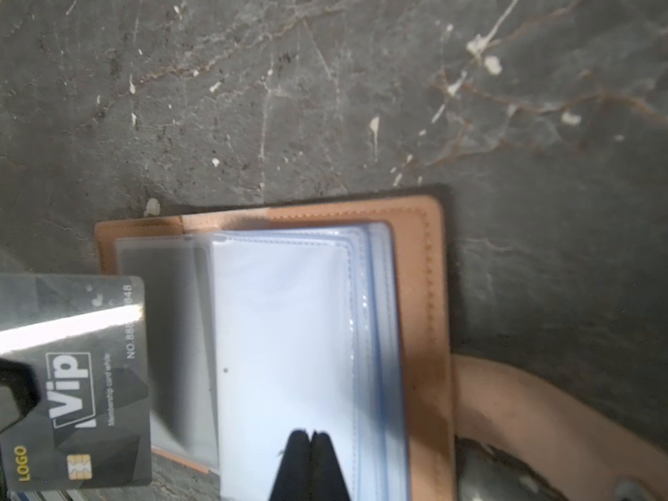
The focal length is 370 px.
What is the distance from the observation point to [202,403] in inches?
5.89

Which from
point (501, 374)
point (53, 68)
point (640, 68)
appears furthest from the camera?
point (53, 68)

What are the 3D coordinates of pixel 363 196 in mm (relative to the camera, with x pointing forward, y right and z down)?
(112, 8, -15)

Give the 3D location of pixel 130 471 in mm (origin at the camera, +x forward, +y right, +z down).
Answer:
(143, -81, 81)

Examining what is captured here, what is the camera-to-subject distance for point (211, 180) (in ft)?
0.464

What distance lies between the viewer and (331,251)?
0.109 meters

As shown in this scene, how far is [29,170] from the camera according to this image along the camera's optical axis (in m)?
0.217

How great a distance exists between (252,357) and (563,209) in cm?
10.2

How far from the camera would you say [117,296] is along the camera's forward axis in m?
0.130

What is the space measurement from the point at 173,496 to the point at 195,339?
0.092m

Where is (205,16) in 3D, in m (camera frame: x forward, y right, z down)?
(0.132, -0.048, -0.082)

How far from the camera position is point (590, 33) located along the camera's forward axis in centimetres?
8.1

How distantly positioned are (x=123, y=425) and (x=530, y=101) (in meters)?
0.168

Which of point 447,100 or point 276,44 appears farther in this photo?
point 276,44

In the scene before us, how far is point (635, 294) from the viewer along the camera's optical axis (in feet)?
0.278

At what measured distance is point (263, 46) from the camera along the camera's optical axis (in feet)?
0.398

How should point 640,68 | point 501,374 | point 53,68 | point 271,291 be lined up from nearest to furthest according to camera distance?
point 640,68 → point 501,374 → point 271,291 → point 53,68

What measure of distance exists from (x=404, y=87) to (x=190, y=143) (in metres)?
0.089

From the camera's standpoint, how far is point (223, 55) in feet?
0.428

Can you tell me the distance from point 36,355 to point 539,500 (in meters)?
0.165

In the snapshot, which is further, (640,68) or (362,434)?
(362,434)

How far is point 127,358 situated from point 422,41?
0.460 ft

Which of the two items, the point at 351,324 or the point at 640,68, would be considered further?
the point at 351,324
